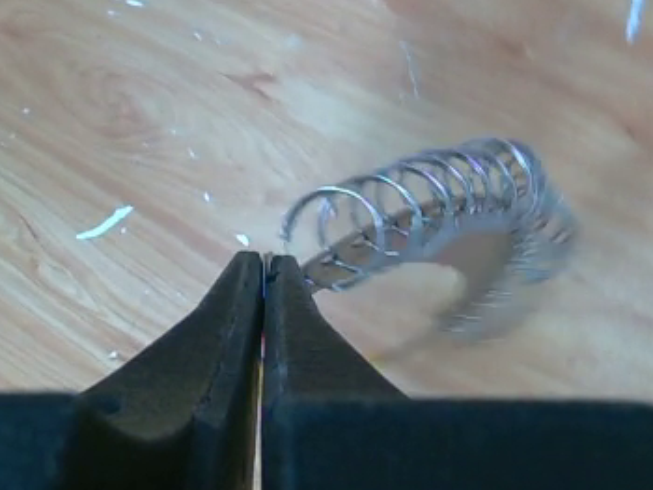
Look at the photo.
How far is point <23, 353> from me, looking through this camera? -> approx. 36.0 cm
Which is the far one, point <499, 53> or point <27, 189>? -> point <27, 189>
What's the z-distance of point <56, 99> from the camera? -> approx. 34.9 cm
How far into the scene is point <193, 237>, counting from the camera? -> approx. 33.1 cm
